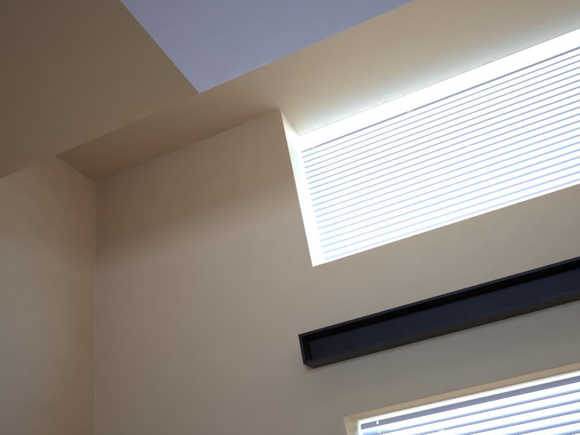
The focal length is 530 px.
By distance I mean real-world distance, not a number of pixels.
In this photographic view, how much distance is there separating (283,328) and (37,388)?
1.88 meters

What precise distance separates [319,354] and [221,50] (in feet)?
7.27

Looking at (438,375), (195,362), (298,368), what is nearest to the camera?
(438,375)

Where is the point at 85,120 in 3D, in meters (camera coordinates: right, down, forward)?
(-1.16, -0.55, 3.01)

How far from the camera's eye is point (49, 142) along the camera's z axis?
3.12 meters

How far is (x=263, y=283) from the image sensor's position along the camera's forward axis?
4246 mm

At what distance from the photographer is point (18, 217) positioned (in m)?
4.27

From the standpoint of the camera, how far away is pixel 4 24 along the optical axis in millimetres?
2394

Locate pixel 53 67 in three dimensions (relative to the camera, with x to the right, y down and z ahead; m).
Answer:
(-1.18, -0.75, 2.65)

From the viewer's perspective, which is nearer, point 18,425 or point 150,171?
point 18,425

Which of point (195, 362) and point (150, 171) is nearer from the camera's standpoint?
point (195, 362)

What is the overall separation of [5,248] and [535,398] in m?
4.00

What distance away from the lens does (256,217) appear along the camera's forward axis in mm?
4534

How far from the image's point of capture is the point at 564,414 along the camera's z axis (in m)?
3.43

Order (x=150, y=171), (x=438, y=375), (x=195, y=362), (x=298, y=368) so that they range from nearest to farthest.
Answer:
(x=438, y=375), (x=298, y=368), (x=195, y=362), (x=150, y=171)

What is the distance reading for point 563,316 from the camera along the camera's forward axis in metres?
3.35

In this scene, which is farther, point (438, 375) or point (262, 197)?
point (262, 197)

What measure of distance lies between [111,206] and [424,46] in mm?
3290

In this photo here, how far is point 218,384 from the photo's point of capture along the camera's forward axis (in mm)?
4034

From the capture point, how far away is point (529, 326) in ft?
11.2

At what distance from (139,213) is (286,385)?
2.27 metres

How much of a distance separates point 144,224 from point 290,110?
175 cm

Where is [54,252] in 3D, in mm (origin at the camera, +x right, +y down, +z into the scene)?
(-2029, 300, 4530)
